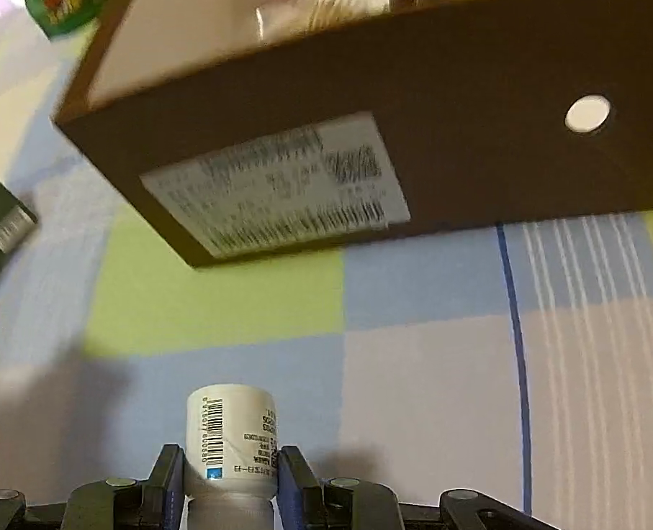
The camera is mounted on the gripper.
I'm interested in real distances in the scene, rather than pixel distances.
<question>How far is the spot at pixel (577,262) away from the spot at pixel (406,33)? A rough figure will do.</question>
<answer>Straight line: 12 cm.</answer>
<question>Report the depth value at the spot at pixel (528,528). A rough figure will do.</question>
<answer>The depth is 8 cm.</answer>
<question>How much further away from here is the spot at pixel (577,262) than the spot at pixel (456,44)? A rough figure will do.</question>
<answer>by 6 cm</answer>
<question>When you look at this photo, can you tell me which of the two, the spot at pixel (403,387) or the spot at pixel (514,115), is positioned farther away from the camera that took it?</question>
<answer>The spot at pixel (403,387) is deeper.</answer>
<question>how far away is the spot at pixel (246,180) from the spot at pixel (403,387)
A rough figure will do.</question>
<answer>It comes to 10 cm.</answer>
<question>I want to know how far the spot at pixel (406,33) is from the camera. A rough figure will do.</question>
<answer>That's 16 cm.</answer>
<question>Distance of the spot at pixel (246,180) from the lens? A rough figure will do.</question>
<answer>Close to 21 cm.</answer>
